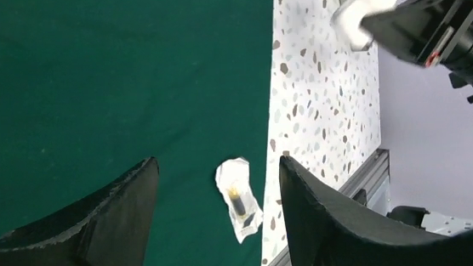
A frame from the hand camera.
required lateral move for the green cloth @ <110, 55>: left
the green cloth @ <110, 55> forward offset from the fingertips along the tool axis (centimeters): 13.0
